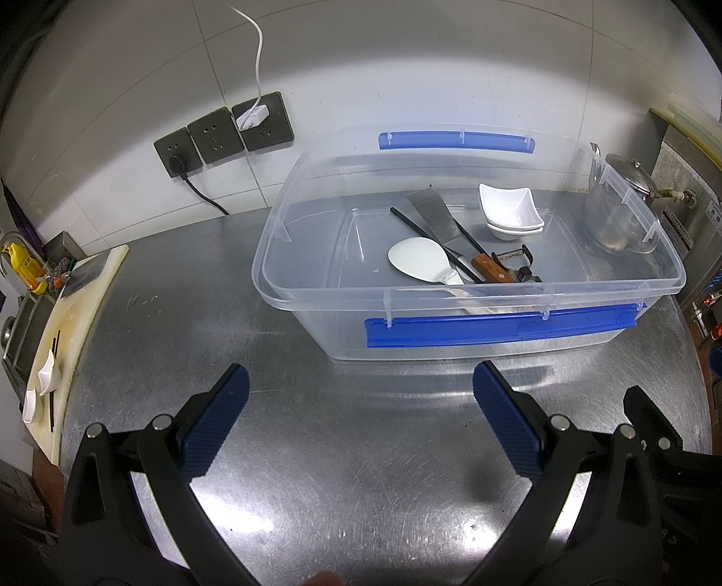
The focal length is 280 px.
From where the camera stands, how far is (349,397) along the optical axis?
0.872 ft

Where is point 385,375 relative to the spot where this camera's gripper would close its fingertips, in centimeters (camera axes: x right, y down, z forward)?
(2.5, 5.2, 14.4)

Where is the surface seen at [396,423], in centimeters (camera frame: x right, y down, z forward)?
(3.4, 12.7, 24.3)

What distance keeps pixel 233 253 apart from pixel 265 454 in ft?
1.055

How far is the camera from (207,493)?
208mm

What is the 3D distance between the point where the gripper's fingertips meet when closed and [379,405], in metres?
0.149

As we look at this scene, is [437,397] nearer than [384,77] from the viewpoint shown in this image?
Yes

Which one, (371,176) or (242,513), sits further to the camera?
(371,176)

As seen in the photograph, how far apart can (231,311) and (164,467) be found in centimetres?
33.9

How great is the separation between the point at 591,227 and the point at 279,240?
0.465 metres

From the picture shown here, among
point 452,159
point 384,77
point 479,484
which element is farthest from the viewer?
point 452,159

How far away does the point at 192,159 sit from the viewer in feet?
1.351

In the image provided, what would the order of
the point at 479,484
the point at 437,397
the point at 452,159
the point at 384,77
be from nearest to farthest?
the point at 479,484
the point at 437,397
the point at 384,77
the point at 452,159

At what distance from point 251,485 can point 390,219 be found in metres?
0.397

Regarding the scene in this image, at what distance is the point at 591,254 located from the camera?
321mm

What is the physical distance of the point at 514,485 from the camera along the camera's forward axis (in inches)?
7.17

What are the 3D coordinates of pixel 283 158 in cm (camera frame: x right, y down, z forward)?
(-13.2, -22.6, 42.4)

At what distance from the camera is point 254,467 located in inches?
8.97

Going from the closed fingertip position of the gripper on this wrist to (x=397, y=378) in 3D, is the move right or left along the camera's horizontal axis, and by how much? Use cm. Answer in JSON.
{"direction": "right", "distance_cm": 3.7}

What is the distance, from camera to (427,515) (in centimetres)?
18.3

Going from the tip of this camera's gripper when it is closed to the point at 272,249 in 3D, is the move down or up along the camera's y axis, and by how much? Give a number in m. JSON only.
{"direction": "up", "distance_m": 0.069}

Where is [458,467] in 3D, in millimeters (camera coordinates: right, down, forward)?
(89, 162, 207)

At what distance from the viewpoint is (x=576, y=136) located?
320 millimetres

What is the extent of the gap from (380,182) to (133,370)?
0.512 metres

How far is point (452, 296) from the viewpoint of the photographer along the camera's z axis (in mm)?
162

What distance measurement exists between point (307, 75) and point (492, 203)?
331mm

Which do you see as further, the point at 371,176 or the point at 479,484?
the point at 371,176
